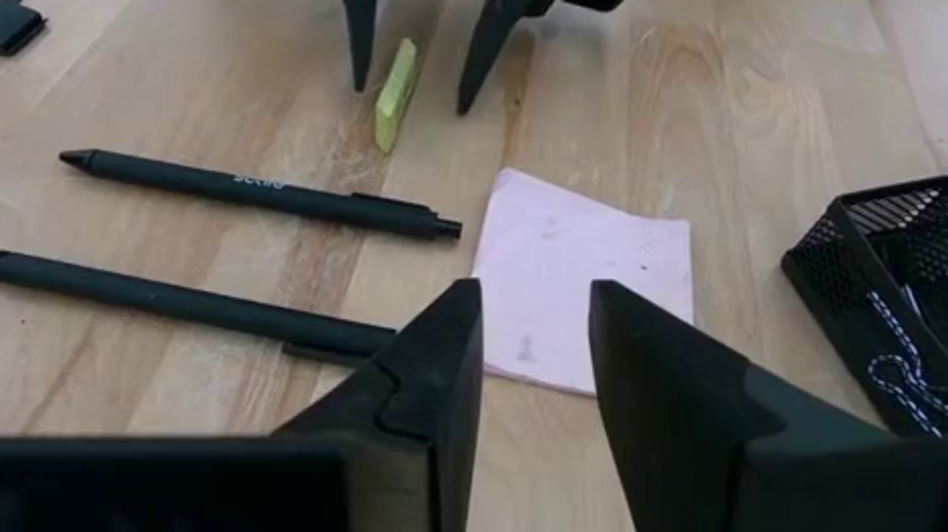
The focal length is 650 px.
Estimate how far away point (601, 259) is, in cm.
23.1
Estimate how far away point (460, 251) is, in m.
0.23
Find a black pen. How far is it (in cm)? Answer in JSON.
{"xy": [358, 209], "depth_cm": 22.9}
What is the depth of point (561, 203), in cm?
24.6
